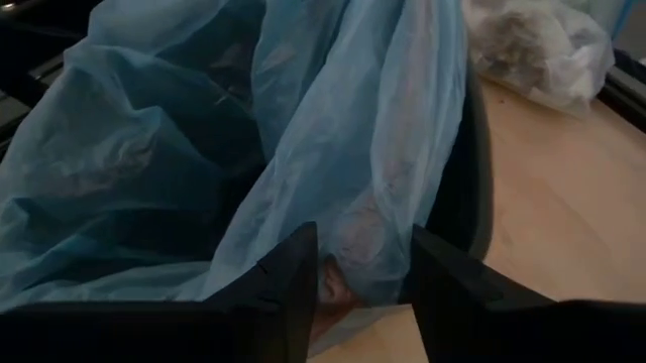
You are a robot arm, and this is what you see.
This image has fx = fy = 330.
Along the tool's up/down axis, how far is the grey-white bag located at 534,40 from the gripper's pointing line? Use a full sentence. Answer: Looking through the wrist camera, the vertical separation between the gripper's forward line and the grey-white bag located at 534,40 is 79 millimetres up.
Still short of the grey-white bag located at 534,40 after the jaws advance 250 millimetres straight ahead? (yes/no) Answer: yes
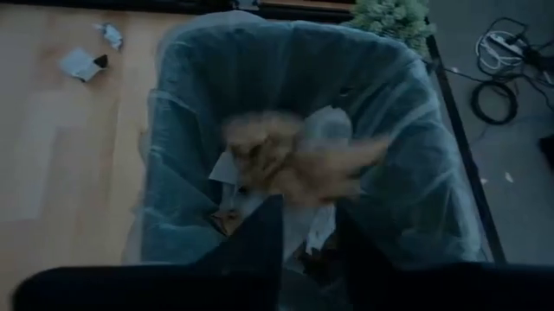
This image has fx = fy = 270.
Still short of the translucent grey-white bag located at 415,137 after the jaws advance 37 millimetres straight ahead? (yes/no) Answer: yes
